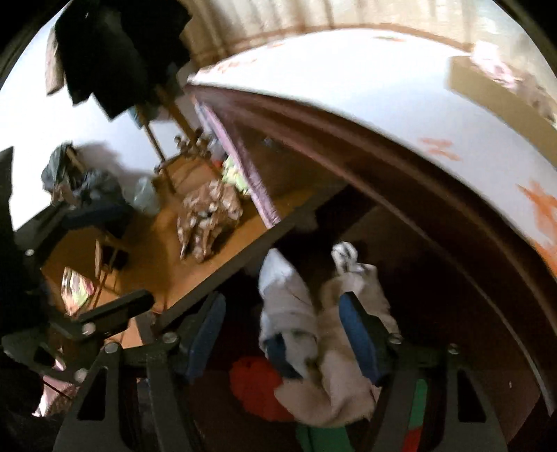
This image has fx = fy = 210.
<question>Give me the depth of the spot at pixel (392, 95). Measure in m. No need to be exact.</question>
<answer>About 0.10 m.</answer>
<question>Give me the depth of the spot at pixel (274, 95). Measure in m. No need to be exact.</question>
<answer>About 0.13 m.</answer>
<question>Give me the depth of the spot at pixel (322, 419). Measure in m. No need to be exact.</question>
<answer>About 0.11 m.</answer>
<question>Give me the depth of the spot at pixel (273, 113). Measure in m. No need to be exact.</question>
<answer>About 0.14 m.</answer>
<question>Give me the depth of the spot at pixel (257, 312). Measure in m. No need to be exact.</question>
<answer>About 0.19 m.</answer>
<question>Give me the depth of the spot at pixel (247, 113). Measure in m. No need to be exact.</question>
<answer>About 0.18 m.</answer>
